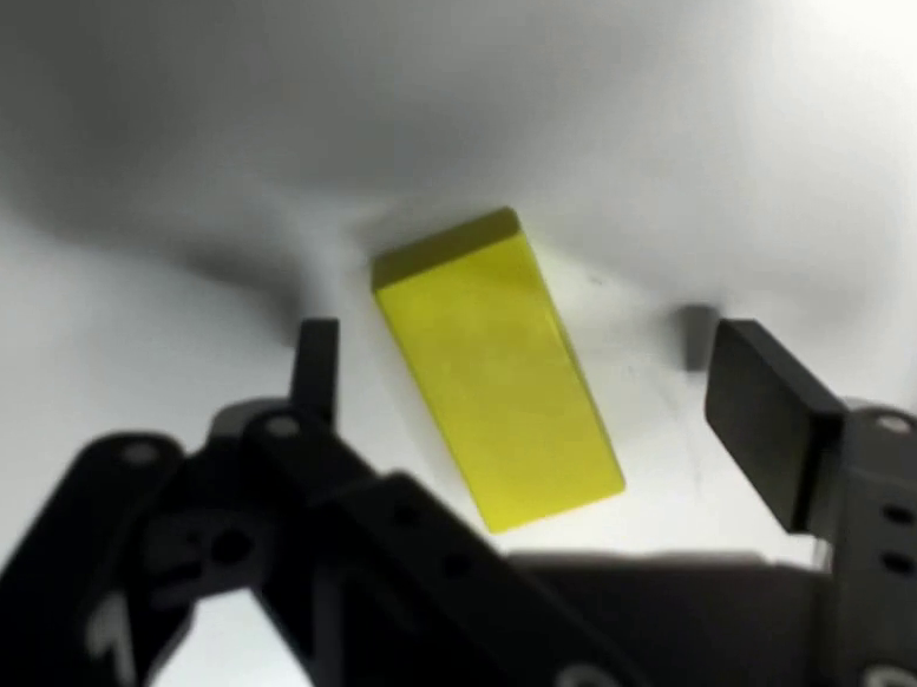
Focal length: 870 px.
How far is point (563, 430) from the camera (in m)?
0.16
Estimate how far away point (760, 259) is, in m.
0.16
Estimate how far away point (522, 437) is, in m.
0.16
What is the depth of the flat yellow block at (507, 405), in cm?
17.2
